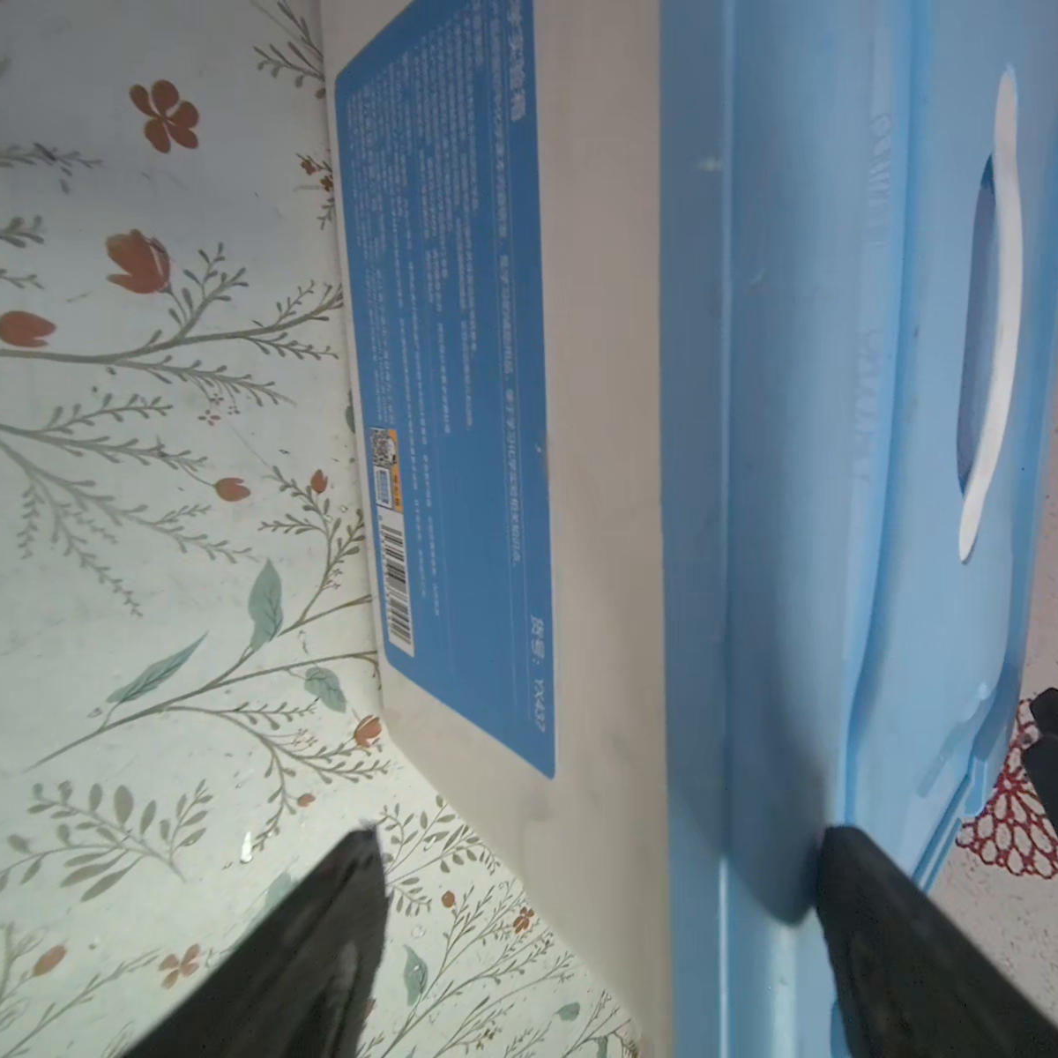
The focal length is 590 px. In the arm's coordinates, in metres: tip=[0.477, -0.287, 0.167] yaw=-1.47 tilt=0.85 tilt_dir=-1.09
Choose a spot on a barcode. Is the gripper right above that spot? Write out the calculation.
Barcode: pixel (396, 570)
Where the gripper would land: (255, 621)
Offset right in the image ≈ 0.034 m
Offset up in the image ≈ 0.016 m
Image right, in the arm's axes = (cos(yaw), sin(yaw)) = (cos(-1.47), sin(-1.47)) = (0.101, -0.995)
Image up, in the arm's axes = (-sin(yaw), cos(yaw)) = (0.995, 0.101)
Move = offset right × image right + offset up × image up = 0.034 × (0.101, -0.995) + 0.016 × (0.995, 0.101) = (0.019, -0.032) m
Goal = tip + move = (0.477, -0.287) + (0.019, -0.032) = (0.496, -0.319) m
Distance to move = √(0.019² + (-0.032)²) = 0.037 m
Lined up (within 0.02 m)? 0.037 ≥ 0.02, so no
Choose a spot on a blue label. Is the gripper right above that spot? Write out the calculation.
Blue label: pixel (437, 90)
Where the gripper would land: (255, 621)
Offset right in the image ≈ 0.029 m
Offset up in the image ≈ 0.137 m
Image right, in the arm's axes = (cos(yaw), sin(yaw)) = (cos(-1.47), sin(-1.47)) = (0.101, -0.995)
Image up, in the arm's axes = (-sin(yaw), cos(yaw)) = (0.995, 0.101)
Move = offset right × image right + offset up × image up = 0.029 × (0.101, -0.995) + 0.137 × (0.995, 0.101) = (0.139, -0.015) m
Goal = tip + move = (0.477, -0.287) + (0.139, -0.015) = (0.616, -0.302) m
Distance to move = √(0.139² + (-0.015)²) = 0.140 m
Lined up (within 0.02 m)? 0.140 ≥ 0.02, so no
